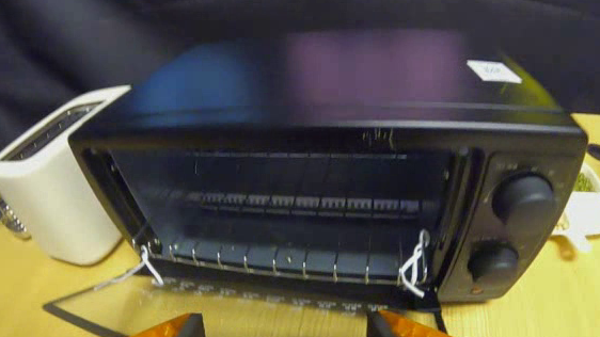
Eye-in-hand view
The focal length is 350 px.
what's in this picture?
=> A wrist-camera view of a black toaster oven with its door down and white ties at the lower corners of the opening, a white toaster on the left, and a dark backdrop behind.
If you measured from the camera, would the white slot toaster at (58,193) or the surface at (375,115) be closer? Return JSON.
=> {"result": "surface at (375,115)"}
Is the surface at (340,332) more than 60 cm from where the picture was taken? Return JSON.
=> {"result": false}
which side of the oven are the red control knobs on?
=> The knobs are black, not red, and they're on the right side of the oven's front.
Find the distance between the white slot toaster at (58,193) and the black toaster oven at (333,133). Measure in cm. Return JSON.
=> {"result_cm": 28.8}
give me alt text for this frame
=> A black toaster oven with its door open on a light wooden surface, with a white slot toaster to its left and orange gripper tips at the bottom edge.
i need the depth for the black toaster oven at (333,133)
Measure in cm. Return JSON.
=> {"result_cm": 17.2}
